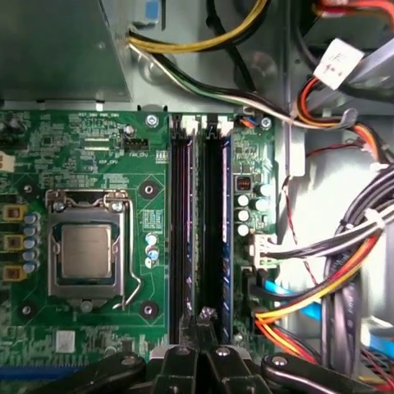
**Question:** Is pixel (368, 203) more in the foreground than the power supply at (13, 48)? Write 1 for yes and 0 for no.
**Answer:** 0

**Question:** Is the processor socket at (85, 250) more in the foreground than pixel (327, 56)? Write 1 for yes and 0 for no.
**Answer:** 0

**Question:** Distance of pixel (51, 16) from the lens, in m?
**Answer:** approximately 0.115 meters

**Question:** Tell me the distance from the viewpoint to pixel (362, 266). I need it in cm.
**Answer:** approximately 16.4 centimeters

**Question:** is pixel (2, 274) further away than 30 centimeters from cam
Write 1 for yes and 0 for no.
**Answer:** 0

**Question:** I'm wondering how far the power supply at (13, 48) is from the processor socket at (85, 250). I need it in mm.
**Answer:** approximately 113 millimeters

